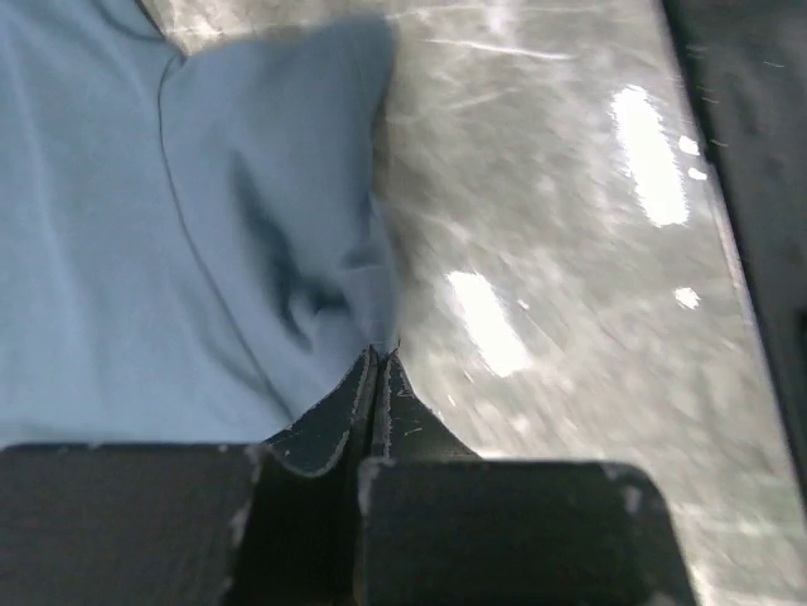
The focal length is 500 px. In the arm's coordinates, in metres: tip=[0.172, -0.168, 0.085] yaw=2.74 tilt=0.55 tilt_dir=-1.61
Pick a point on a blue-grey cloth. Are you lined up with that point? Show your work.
Blue-grey cloth: at (197, 283)
Spot straight below the gripper: (428, 283)
Offset right in the image: about -0.115 m
Offset up in the image: about -0.008 m
Image right, in the arm's axes = (cos(yaw), sin(yaw)) = (cos(2.74), sin(2.74)) = (-0.920, 0.391)
Image up, in the arm's axes = (-sin(yaw), cos(yaw)) = (-0.391, -0.920)
Move = offset right * image right + offset up * image up = -0.115 * (-0.920, 0.391) + (-0.008) * (-0.391, -0.920) = (0.109, -0.038) m
Target = tip + move = (0.172, -0.168) + (0.109, -0.038) = (0.281, -0.206) m
Length of the move = sqrt(0.109^2 + (-0.038)^2) = 0.115 m
Lined up (within 0.02 m)? 0.115 >= 0.02, so no
